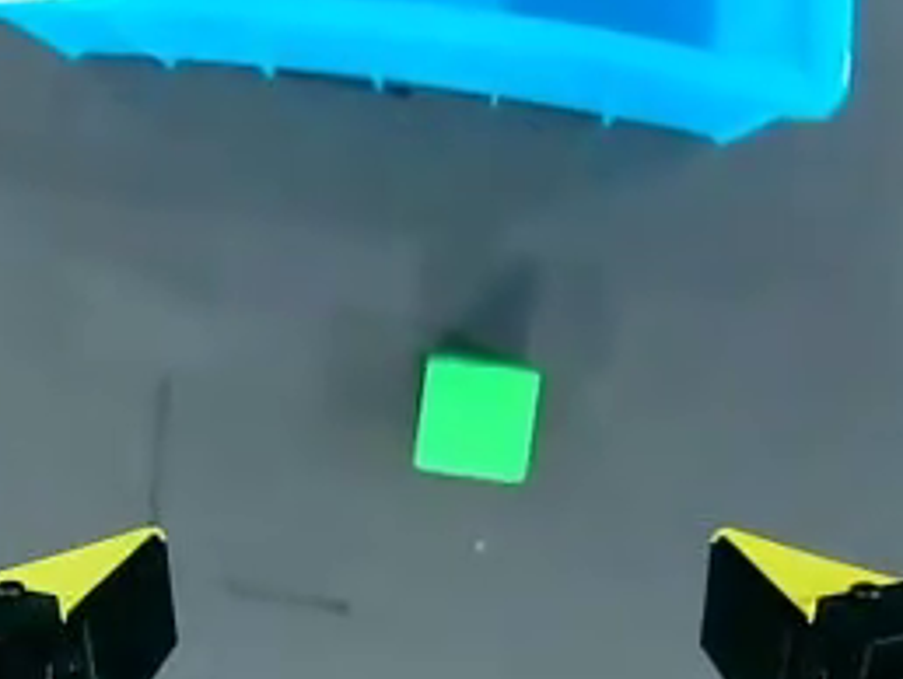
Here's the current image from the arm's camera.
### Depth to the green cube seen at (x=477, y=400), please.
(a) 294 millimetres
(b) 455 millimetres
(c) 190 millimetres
(c)

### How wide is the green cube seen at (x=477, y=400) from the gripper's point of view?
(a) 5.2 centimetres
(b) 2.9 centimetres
(b)

